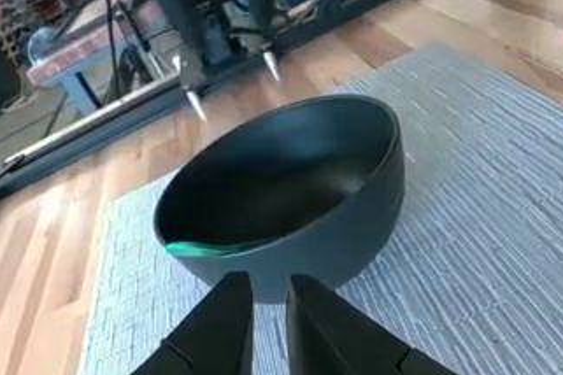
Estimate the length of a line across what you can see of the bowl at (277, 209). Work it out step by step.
Actual size ≈ 14.0 cm
Edge pixels: (158, 237), (404, 171)
Size in the image = √((404 - 158)² + (237 - 171)²) = 255 px
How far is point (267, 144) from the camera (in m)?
0.395
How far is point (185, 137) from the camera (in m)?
0.653
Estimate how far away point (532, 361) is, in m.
0.241
